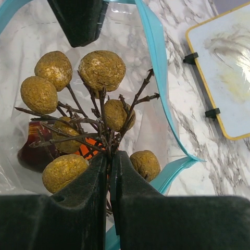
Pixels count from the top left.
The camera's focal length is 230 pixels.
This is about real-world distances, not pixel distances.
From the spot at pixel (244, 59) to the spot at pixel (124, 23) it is 28.5 cm.
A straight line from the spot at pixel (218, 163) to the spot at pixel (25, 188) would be 37.9 cm long.
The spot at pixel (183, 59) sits 54.8 cm from the camera.
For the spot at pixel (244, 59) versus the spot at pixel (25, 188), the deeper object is the spot at pixel (244, 59).
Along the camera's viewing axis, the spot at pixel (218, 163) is 48.2 cm out.
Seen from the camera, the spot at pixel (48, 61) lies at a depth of 13.2 cm.
